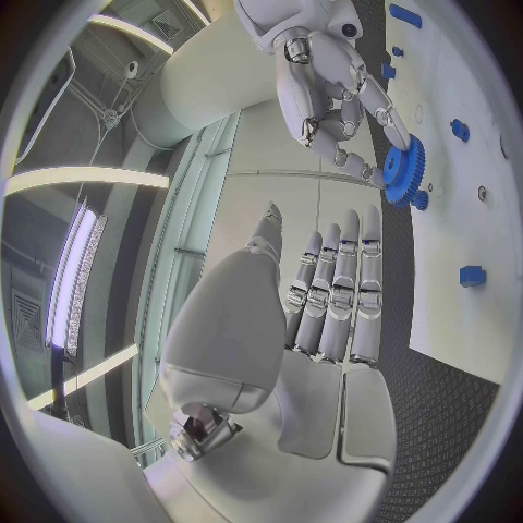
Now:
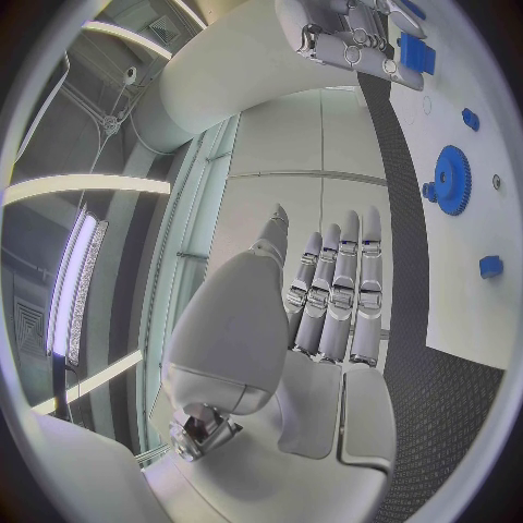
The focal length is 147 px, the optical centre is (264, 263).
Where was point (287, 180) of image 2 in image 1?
[284, 179]
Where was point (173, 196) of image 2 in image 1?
[172, 191]
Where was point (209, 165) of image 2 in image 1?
[208, 161]
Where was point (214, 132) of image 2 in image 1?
[213, 128]
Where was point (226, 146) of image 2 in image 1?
[225, 143]
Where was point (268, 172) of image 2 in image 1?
[266, 171]
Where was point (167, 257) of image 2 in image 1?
[164, 252]
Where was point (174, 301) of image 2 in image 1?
[171, 296]
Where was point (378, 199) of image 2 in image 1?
[374, 202]
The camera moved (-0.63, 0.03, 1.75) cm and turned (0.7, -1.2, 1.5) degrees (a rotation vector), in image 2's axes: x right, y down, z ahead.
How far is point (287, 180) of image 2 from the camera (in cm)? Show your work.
Same point in image 1: (284, 179)
Lens distortion: too large to triangulate
Depth by eye ≈ 104.0 cm
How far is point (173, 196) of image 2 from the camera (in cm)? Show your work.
Same point in image 1: (172, 191)
Lens distortion: too large to triangulate
Depth by eye ≈ 165.2 cm
